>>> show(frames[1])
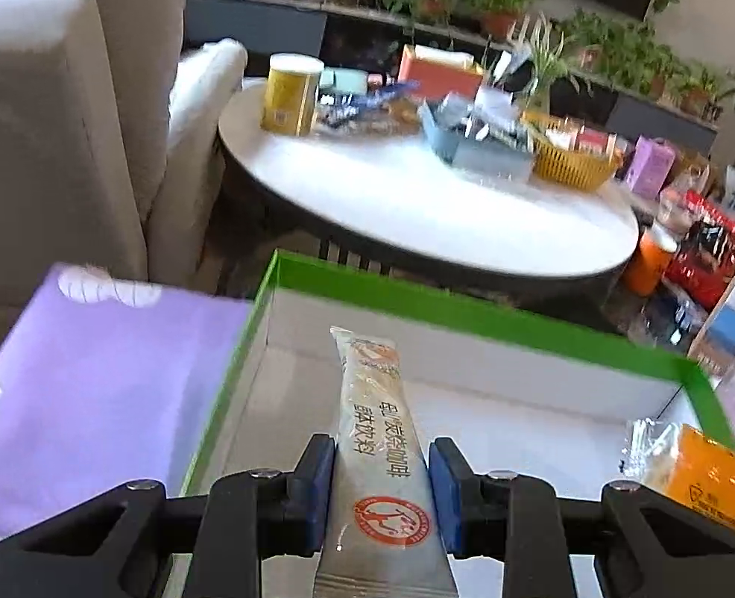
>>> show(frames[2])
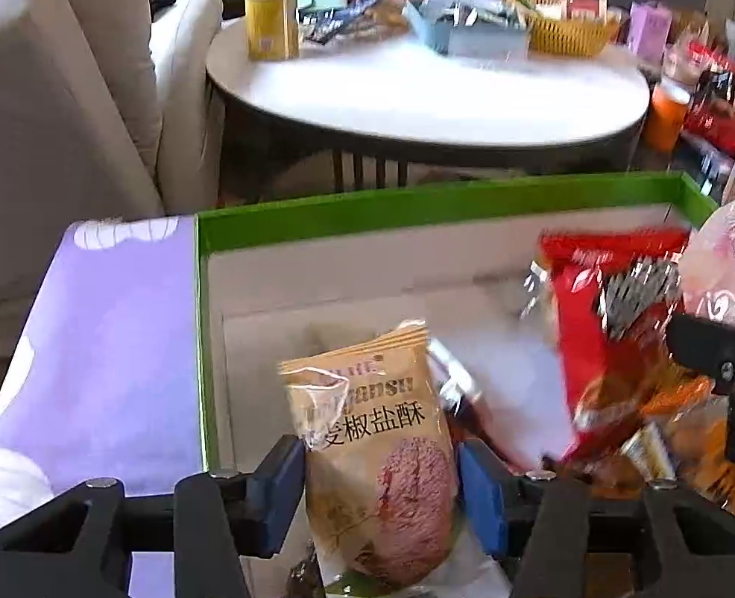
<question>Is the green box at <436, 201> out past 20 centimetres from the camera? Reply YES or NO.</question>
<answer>YES</answer>
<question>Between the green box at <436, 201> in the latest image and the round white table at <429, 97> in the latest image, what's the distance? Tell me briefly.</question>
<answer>Straight line: 49.9 centimetres.</answer>
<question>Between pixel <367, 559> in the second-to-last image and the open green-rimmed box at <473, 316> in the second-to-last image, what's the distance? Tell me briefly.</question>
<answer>Close to 21.3 centimetres.</answer>
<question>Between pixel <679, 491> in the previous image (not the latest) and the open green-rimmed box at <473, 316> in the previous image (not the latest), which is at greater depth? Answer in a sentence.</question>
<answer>I think the open green-rimmed box at <473, 316> in the previous image (not the latest).</answer>
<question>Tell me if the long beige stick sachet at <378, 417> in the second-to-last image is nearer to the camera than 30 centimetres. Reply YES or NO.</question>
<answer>YES</answer>
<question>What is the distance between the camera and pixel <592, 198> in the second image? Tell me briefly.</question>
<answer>Around 28.2 centimetres.</answer>
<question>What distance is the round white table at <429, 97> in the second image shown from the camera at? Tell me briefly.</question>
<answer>About 70.8 centimetres from the camera.</answer>
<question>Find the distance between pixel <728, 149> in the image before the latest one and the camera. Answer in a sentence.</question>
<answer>Its depth is about 252.5 centimetres.</answer>
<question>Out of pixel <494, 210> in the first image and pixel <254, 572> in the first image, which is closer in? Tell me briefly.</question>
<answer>Going with pixel <254, 572> in the first image.</answer>
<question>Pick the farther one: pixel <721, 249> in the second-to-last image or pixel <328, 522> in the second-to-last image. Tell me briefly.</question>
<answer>Probably pixel <721, 249> in the second-to-last image.</answer>
